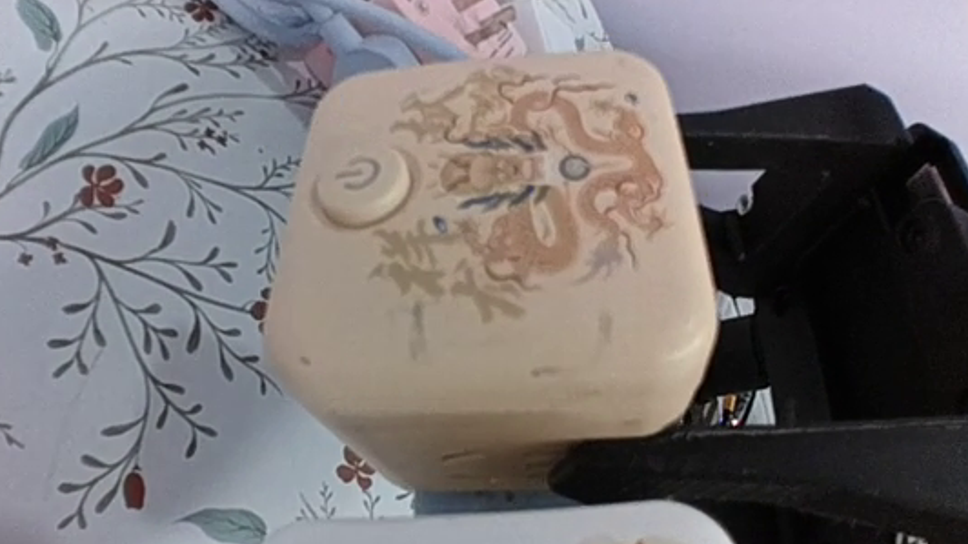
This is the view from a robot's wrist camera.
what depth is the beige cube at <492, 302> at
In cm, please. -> 7.3 cm
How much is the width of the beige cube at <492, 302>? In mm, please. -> 56 mm
